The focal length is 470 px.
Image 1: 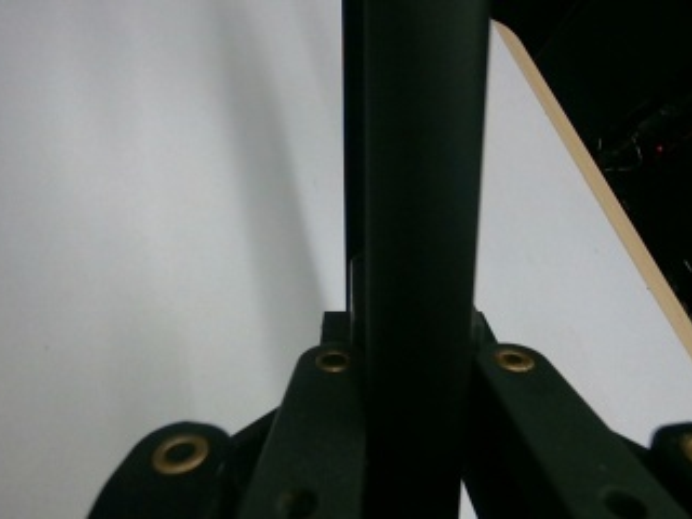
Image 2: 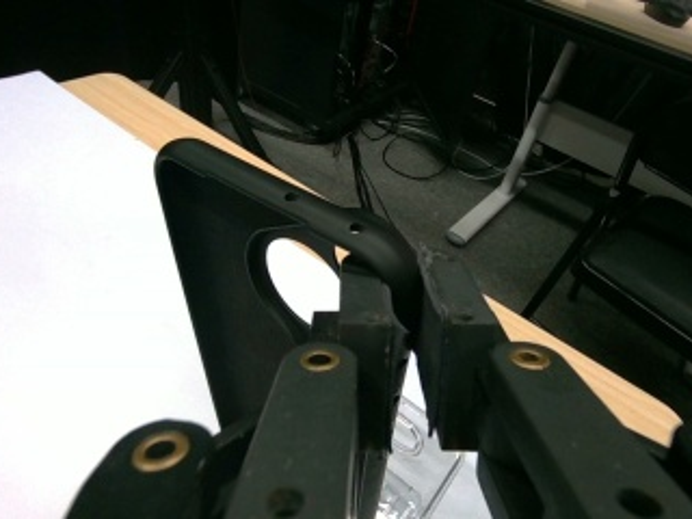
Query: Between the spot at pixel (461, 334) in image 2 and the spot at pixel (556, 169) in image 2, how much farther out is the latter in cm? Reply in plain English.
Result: From the camera, the spot at pixel (556, 169) in image 2 is more distant than the spot at pixel (461, 334) in image 2 by 167.5 cm.
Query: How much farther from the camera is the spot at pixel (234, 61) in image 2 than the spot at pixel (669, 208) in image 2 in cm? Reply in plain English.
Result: The spot at pixel (234, 61) in image 2 sits deeper in the scene than the spot at pixel (669, 208) in image 2, by 53.7 cm.
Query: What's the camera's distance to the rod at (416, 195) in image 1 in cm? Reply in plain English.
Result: The camera's distance to the rod at (416, 195) in image 1 comes out to 5.3 cm.
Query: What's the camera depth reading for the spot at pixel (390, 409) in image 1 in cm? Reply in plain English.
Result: The image puts the spot at pixel (390, 409) in image 1 at a depth of 6.1 cm.
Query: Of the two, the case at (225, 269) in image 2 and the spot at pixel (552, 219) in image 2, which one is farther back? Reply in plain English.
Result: Comparing the case at (225, 269) in image 2 with the spot at pixel (552, 219) in image 2, the object at greater depth is the spot at pixel (552, 219) in image 2.
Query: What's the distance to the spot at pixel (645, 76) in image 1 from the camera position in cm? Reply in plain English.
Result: The depth of the spot at pixel (645, 76) in image 1 is 134.5 cm.
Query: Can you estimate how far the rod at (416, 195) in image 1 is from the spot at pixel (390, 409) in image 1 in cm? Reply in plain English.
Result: Going straight from the spot at pixel (390, 409) in image 1 to the rod at (416, 195) in image 1 covers 2.8 cm.
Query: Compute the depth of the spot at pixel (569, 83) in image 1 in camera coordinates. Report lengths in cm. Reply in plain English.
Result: Seen from the camera, the spot at pixel (569, 83) in image 1 lies at a depth of 145.8 cm.
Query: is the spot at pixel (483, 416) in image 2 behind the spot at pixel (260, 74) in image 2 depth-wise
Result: No.
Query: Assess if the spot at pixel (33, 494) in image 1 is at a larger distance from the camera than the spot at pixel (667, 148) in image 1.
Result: No.
